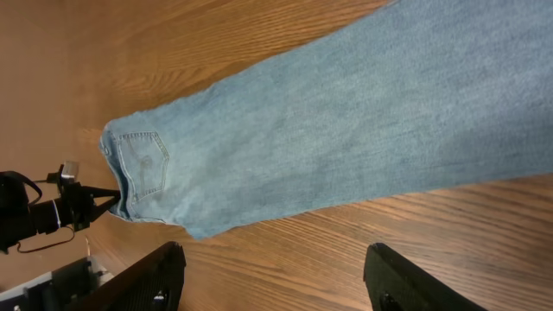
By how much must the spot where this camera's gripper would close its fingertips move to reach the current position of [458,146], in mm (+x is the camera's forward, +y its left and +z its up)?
(143, -158, 41)

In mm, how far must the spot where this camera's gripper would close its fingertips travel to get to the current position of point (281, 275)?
321

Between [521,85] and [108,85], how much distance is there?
2.531 ft

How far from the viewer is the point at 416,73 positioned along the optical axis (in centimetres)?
25.2

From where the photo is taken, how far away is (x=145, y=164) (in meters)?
0.60

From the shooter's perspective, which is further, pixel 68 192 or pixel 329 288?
pixel 68 192

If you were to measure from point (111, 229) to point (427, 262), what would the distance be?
2.619 ft

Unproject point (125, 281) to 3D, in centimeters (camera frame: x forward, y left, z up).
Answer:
(6.5, 3.5, -3.0)

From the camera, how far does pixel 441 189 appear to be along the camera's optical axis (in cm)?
25.0

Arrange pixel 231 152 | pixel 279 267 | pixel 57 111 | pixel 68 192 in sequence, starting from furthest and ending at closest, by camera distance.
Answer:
pixel 57 111 > pixel 68 192 > pixel 231 152 > pixel 279 267

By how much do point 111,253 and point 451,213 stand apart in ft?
2.85

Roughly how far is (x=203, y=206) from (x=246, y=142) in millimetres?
158

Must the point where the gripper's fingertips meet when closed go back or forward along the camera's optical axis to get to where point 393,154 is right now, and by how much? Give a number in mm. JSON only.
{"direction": "forward", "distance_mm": 178}

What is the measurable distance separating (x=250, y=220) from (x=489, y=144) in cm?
30.1

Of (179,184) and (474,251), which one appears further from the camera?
(179,184)

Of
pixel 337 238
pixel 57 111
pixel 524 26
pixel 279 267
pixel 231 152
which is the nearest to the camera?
pixel 524 26

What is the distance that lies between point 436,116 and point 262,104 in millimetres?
206

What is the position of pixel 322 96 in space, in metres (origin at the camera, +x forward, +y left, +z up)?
(0.315, -0.055, 0.065)

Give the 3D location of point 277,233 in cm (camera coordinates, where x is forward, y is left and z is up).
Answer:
(38.2, -0.5, -10.8)

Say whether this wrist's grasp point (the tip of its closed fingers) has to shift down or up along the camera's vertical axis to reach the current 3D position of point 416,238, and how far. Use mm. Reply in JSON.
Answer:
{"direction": "down", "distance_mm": 47}

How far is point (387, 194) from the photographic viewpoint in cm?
28.1

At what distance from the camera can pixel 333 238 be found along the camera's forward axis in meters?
0.33

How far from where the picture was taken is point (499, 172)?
222 millimetres

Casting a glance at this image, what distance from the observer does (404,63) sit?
0.26m

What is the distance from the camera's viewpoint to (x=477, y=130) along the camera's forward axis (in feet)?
0.75

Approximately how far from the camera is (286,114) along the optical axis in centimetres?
35.0
